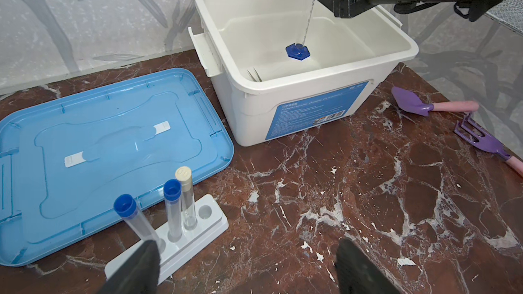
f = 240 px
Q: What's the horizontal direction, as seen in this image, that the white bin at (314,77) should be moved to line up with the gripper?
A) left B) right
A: A
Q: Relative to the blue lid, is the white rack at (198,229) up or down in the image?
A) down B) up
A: A
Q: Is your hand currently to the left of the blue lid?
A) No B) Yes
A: A
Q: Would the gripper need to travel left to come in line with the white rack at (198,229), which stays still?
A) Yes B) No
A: A
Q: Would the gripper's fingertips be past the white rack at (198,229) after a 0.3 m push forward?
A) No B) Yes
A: B
